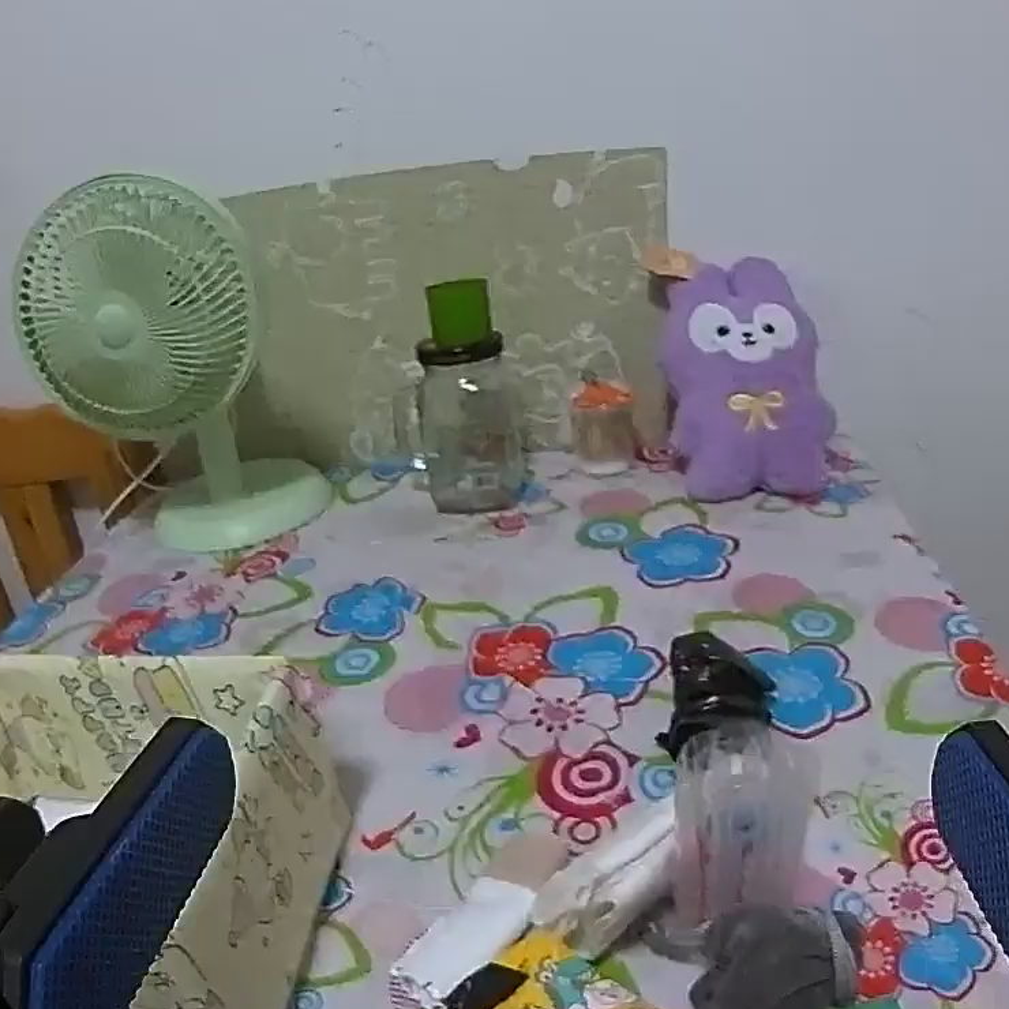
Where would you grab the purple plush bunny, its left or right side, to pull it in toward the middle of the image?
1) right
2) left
2
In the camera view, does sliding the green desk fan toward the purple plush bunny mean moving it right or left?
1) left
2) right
2
